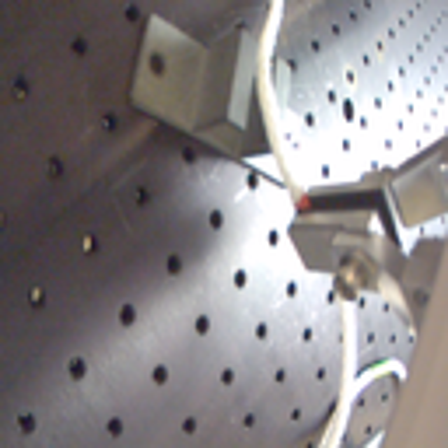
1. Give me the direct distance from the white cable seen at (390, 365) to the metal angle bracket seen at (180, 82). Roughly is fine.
8 in
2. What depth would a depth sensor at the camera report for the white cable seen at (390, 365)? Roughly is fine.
10 in
